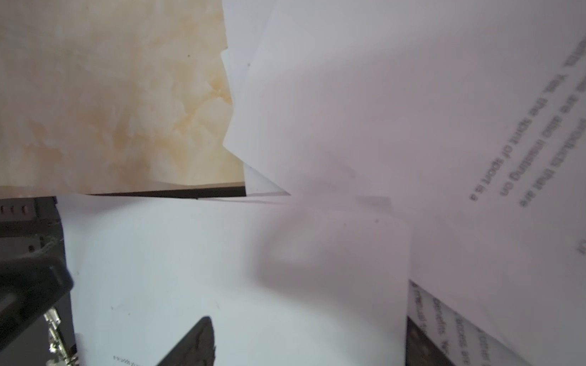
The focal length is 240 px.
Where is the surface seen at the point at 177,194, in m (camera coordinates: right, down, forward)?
(-0.065, 0.006, 0.137)

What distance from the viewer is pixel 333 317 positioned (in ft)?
0.317

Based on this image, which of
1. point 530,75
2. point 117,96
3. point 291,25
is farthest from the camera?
point 117,96

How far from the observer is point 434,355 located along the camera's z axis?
2.64 inches

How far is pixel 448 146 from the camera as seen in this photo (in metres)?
0.081

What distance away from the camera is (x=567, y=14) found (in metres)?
0.069

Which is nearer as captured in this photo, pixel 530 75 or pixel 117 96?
pixel 530 75

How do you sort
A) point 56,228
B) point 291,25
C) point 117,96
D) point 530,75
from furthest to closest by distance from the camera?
point 56,228, point 117,96, point 291,25, point 530,75

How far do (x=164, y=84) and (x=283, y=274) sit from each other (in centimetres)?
11.7

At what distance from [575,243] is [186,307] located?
16.2 cm

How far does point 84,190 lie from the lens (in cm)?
17.4

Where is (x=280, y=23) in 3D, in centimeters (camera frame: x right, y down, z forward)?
(-0.5, -6.4, 10.6)

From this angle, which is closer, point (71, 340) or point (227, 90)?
point (227, 90)

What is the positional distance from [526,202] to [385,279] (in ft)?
0.169

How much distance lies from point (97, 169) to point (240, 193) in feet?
0.384

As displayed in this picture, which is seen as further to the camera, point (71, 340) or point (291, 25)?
point (71, 340)

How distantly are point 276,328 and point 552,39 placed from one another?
0.139m

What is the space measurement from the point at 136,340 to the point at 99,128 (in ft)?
0.423

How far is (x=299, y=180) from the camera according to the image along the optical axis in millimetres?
104

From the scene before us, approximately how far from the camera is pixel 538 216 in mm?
72

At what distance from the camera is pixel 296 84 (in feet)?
0.339

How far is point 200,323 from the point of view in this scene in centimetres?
8.6

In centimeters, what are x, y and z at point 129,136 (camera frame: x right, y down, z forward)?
(-10.1, -2.6, 15.2)
